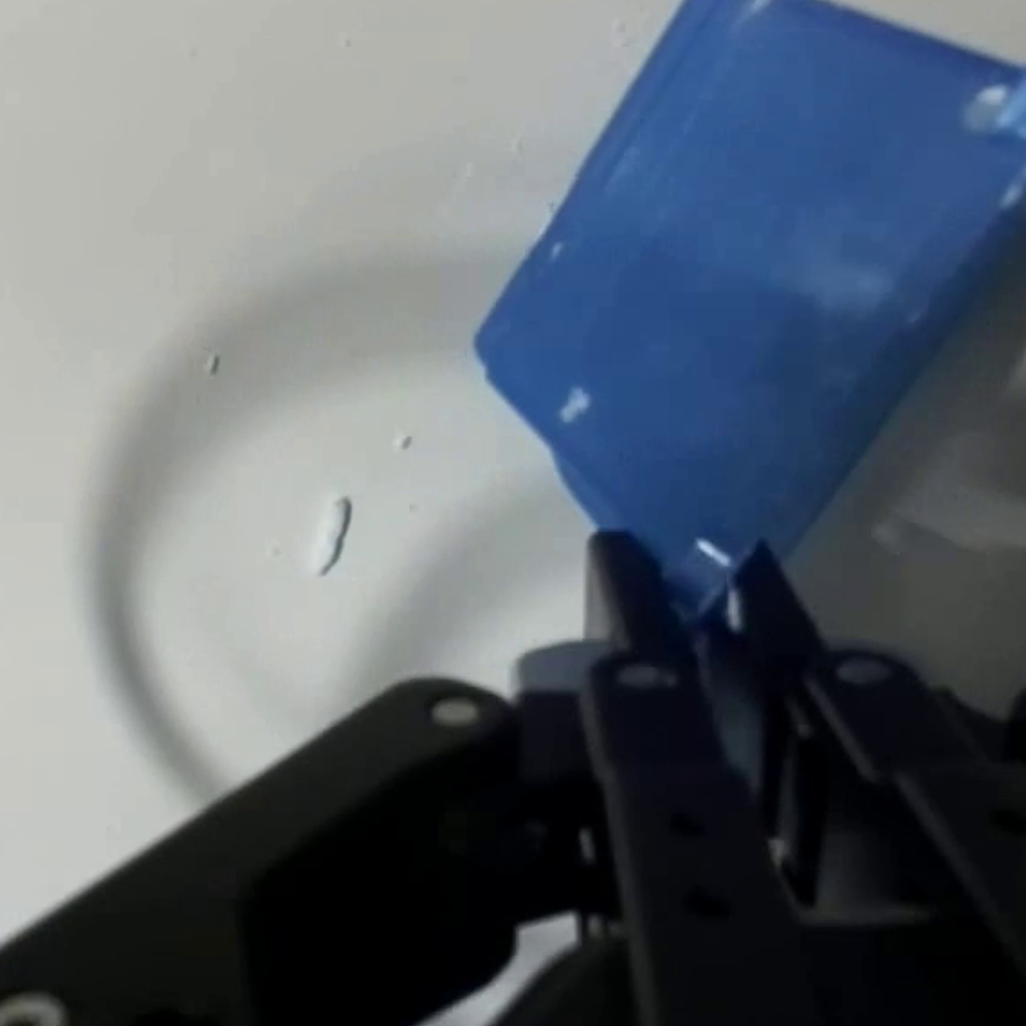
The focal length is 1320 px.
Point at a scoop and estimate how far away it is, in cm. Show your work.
Position in the image: (754, 262)
Endpoints: (611, 115), (938, 353)
Apparent size = √((938 - 611)² + (353 - 115)²) = 404 px
Real size ≈ 5.1 cm
Distance from the camera = focal length × real size / apparent size = 1320 × 5.1 / 404 = 16.7 cm
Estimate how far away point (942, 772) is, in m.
0.105
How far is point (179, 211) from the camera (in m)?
0.195
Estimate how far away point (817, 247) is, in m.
0.158
